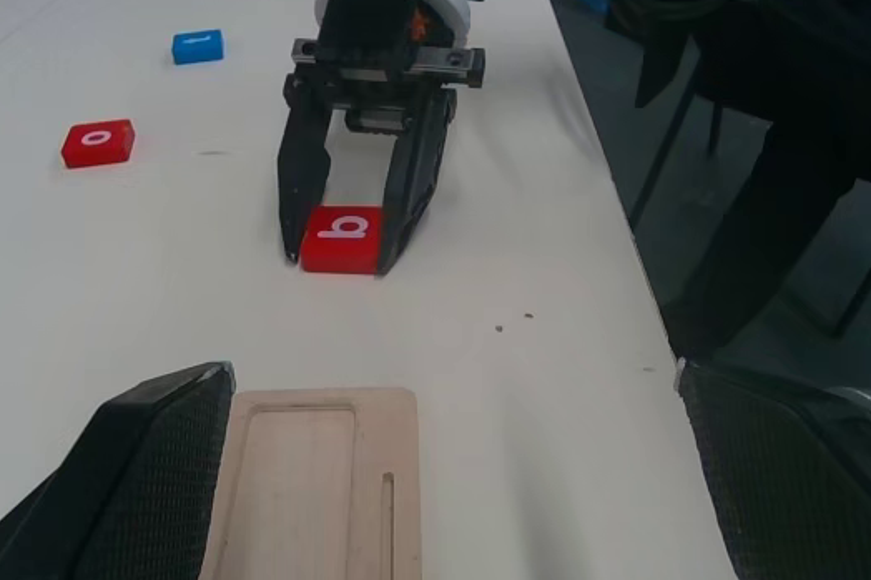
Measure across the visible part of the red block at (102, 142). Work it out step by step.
True span ≈ 3.5 cm
Endpoints: (63, 148), (133, 139)
Apparent span = sqrt((133 - 63)^2 + (148 - 139)^2) = 71 px
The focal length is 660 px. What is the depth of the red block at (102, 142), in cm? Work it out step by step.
Distance = focal length * true span / apparent span = 660 * 3.5 / 71 = 32.5 cm
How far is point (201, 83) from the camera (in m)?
0.395
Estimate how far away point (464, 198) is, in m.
0.293
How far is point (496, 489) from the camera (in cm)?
19.1
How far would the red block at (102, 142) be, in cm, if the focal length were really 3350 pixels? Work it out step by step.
Distance = focal length * true span / apparent span = 3350 * 3.5 / 71 = 165.1 cm
